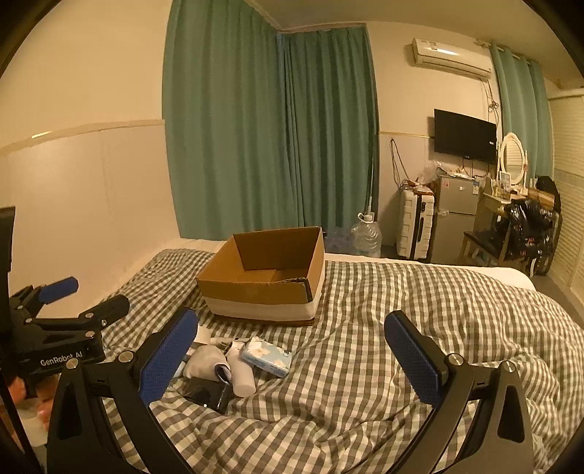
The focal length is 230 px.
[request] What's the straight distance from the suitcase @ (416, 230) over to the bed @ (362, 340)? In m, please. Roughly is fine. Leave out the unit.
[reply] 1.7
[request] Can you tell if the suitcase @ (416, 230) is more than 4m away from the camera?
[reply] no
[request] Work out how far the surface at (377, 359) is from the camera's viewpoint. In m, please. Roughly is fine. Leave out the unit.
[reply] 0.3
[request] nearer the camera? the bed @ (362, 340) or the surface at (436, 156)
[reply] bed @ (362, 340)
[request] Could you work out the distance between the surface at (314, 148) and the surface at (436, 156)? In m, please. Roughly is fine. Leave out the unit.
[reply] 1.3
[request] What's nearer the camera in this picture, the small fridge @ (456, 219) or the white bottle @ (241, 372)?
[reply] white bottle
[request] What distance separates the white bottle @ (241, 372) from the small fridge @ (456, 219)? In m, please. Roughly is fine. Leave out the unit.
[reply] 2.0
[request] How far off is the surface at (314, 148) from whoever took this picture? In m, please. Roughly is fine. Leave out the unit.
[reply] 2.2
